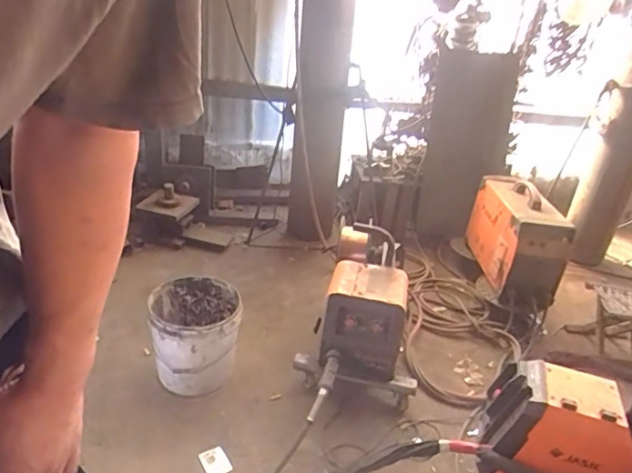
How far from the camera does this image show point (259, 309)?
1.881 metres

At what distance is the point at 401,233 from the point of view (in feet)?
7.707

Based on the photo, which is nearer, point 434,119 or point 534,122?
point 434,119

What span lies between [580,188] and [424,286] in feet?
3.055

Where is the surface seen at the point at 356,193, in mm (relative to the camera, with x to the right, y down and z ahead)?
(184, -197, 2403)

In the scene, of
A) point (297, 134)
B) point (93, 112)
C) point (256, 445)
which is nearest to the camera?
point (93, 112)

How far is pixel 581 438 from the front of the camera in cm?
111.3

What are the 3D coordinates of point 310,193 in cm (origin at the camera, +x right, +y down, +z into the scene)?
(-2.4, -17.4, 212.3)

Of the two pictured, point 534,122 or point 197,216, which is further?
point 534,122

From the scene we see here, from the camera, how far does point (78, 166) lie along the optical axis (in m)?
0.413

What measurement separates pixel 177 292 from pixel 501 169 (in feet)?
4.800

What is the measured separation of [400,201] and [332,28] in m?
0.808

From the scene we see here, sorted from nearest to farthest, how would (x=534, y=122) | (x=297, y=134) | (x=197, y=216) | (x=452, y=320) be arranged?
(x=452, y=320) < (x=297, y=134) < (x=197, y=216) < (x=534, y=122)

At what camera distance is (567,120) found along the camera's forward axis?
8.051ft

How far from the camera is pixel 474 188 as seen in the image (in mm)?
2161

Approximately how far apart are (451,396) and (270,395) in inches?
21.63

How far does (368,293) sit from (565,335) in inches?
39.22

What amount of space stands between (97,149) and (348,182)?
82.28 inches

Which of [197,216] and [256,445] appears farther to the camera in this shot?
[197,216]

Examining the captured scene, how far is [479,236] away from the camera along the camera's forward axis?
6.692 ft

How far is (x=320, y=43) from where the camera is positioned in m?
1.959

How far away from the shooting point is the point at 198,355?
4.666 ft

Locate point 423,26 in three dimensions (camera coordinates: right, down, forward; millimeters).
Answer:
(483, -939, 2363)
